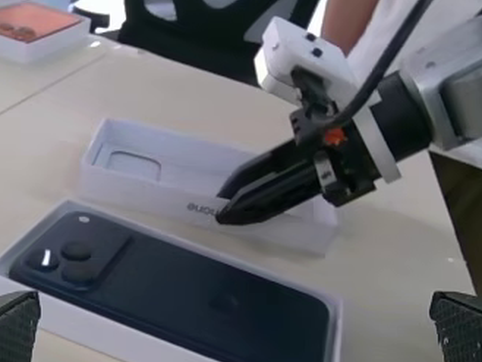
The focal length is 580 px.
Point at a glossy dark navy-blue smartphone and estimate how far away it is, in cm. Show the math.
Position in the image: (134, 279)
Edges: (35, 242), (325, 350)
Apparent size = sqrt((325 - 35)^2 + (350 - 242)^2) = 309 px
Real size: about 15.3 cm
Depth = focal length * real size / apparent size = 580 * 15.3 / 309 = 28.7 cm
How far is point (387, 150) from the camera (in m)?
0.322
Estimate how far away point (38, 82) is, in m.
0.527
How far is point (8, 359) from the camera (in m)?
0.088
